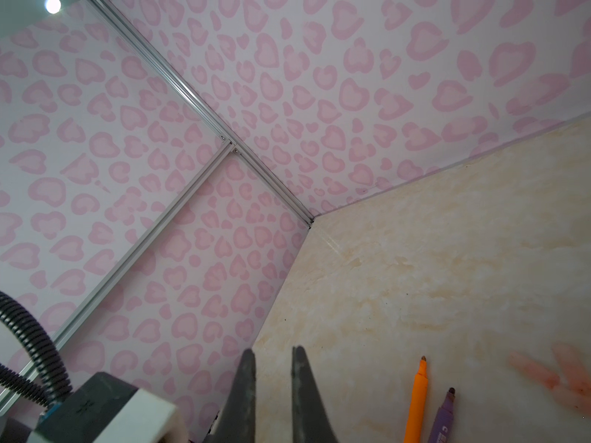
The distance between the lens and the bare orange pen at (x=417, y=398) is 13in.
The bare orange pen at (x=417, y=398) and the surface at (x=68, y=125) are 35in apart.
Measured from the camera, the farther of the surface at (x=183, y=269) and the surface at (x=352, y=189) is the surface at (x=352, y=189).
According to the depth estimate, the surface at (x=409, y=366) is 15in from the camera.
